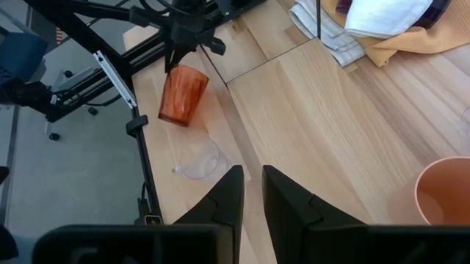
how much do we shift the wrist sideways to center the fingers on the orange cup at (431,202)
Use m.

right 0.252

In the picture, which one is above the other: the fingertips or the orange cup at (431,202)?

the fingertips

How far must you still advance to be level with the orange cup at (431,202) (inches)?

6.5

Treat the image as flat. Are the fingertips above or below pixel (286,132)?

below

